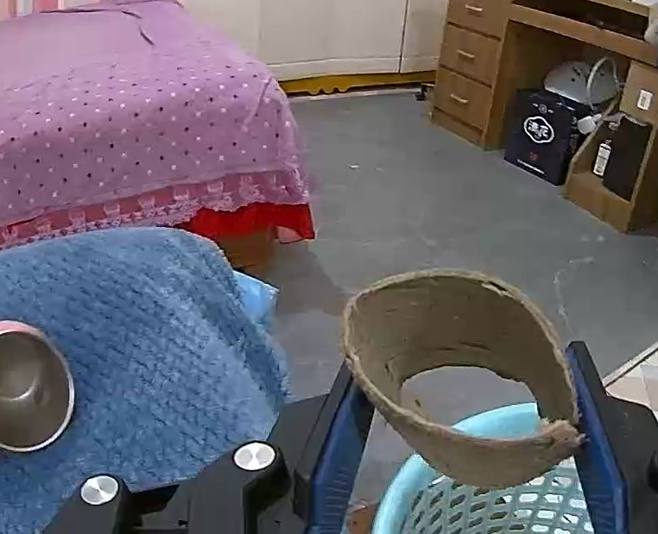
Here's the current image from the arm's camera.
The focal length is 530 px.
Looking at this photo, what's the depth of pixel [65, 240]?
roughly 48 centimetres
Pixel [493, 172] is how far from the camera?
roughly 190 centimetres
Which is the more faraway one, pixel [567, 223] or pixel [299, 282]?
pixel [567, 223]
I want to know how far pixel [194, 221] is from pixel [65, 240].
roughly 63 centimetres
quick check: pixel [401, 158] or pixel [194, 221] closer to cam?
pixel [194, 221]
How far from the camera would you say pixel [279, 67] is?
roughly 242 centimetres
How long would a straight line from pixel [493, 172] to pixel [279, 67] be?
roughly 117 centimetres
